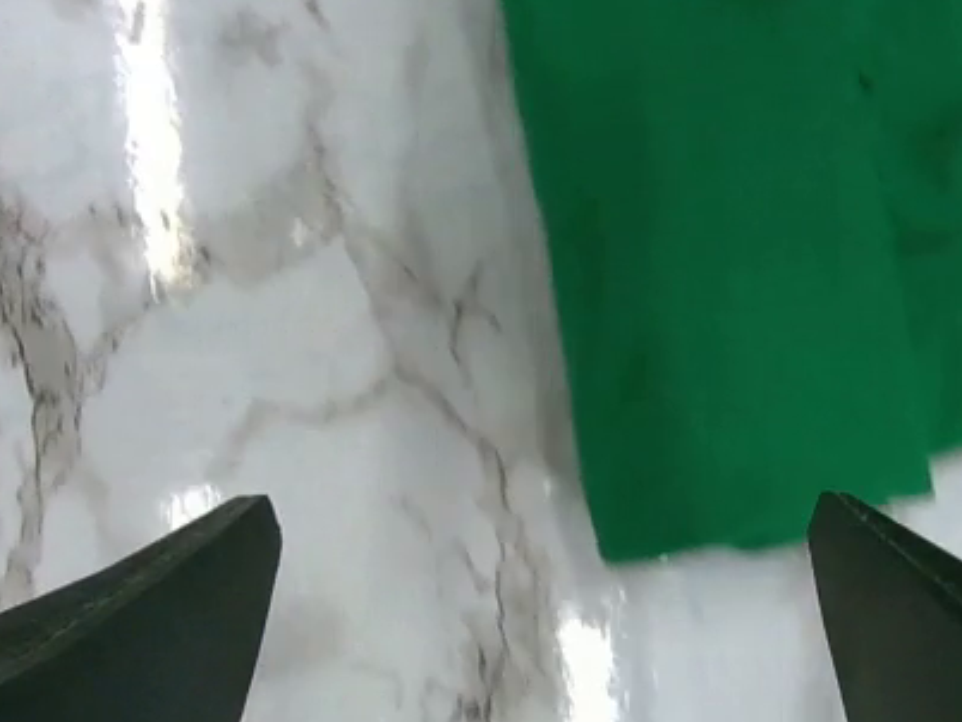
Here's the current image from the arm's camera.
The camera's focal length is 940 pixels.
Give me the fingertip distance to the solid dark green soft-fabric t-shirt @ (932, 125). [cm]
approx 17.9cm
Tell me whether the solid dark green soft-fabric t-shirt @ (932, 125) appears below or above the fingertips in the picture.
above
